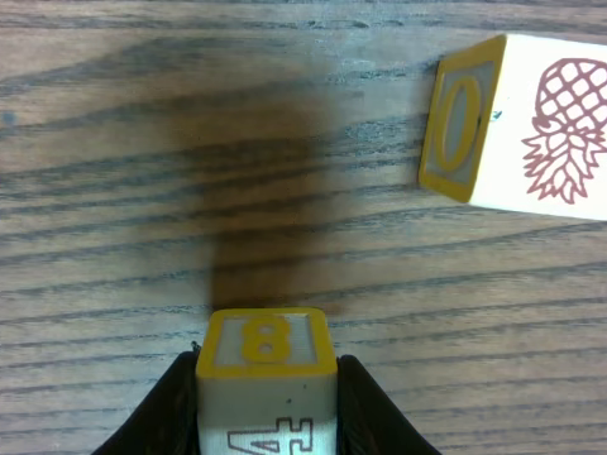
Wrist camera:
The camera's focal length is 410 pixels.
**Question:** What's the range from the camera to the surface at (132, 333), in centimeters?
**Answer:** 10.9

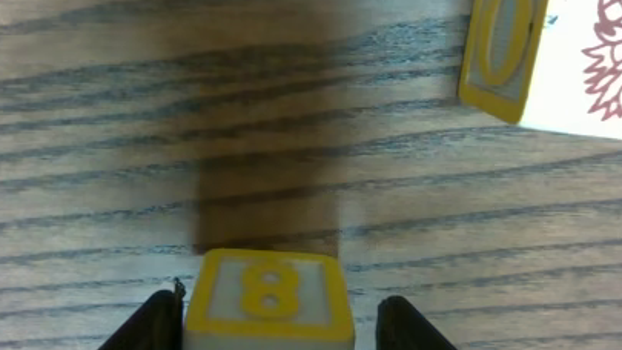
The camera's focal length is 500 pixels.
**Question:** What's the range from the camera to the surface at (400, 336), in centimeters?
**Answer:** 7.8

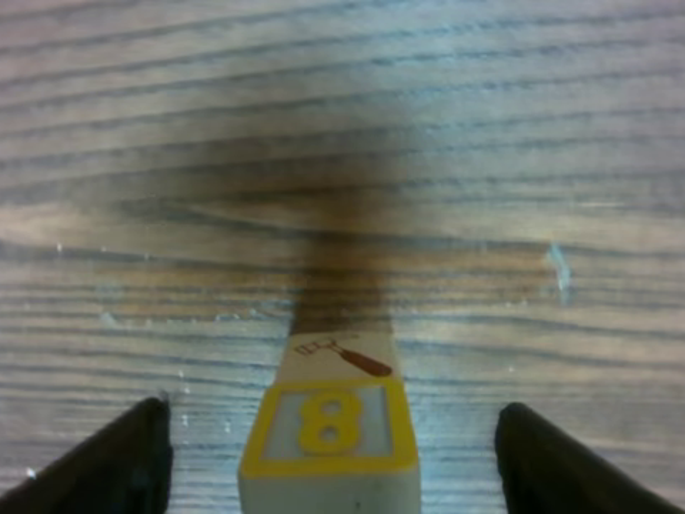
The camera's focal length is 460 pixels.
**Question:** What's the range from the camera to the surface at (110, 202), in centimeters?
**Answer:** 12.5

